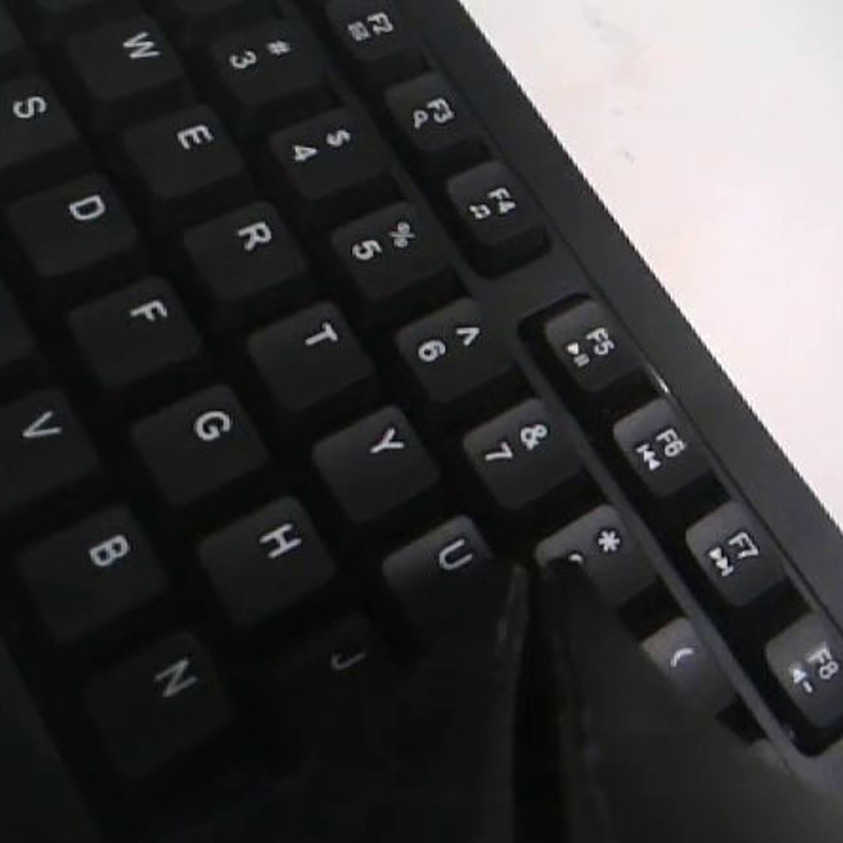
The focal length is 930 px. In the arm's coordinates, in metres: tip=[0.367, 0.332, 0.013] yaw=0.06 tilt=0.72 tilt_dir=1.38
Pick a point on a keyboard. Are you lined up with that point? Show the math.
Keyboard: at (197, 341)
Spot straight below the gripper: (515, 681)
Offset right in the picture ≈ -0.046 m
Offset up in the picture ≈ 0.045 m
Picture right, in the arm's axes = (cos(yaw), sin(yaw)) = (cos(0.06), sin(0.06)) = (0.998, 0.060)
Picture up, in the arm's axes = (-sin(yaw), cos(yaw)) = (-0.060, 0.998)
Move = offset right × picture right + offset up × picture up = -0.046 × (0.998, 0.060) + 0.045 × (-0.060, 0.998) = (-0.049, 0.042) m
Target = tip + move = (0.367, 0.332) + (-0.049, 0.042) = (0.318, 0.374) m
Length of the move = √((-0.049)² + 0.042²) = 0.065 m
Lined up (within 0.02 m)? 0.065 ≥ 0.02, so no
